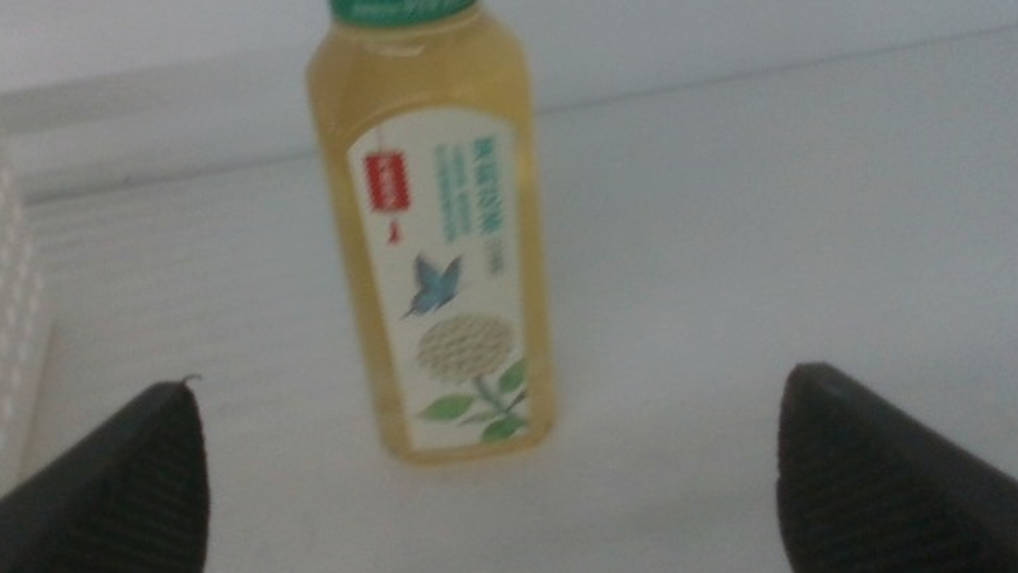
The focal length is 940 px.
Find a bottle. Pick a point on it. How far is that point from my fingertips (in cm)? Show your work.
Where the fingertips would meet: at (489, 448), depth ≈ 11.9 cm
Bottle: at (419, 86), depth ≈ 22.8 cm
Forward = object depth - fingertip depth = 22.8 - 11.9 = 10.9 cm
Right of the fingertips ≈ -1.3 cm
Down from the fingertips ≈ -5.9 cm
Total distance = sqrt(forward^2 + right^2 + down^2) = sqrt(10.9^2 + (-1.3)^2 + (-5.9)^2) = 12.5 cm
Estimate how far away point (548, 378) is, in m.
0.302
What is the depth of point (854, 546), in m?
0.100
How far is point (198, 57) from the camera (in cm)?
46.6
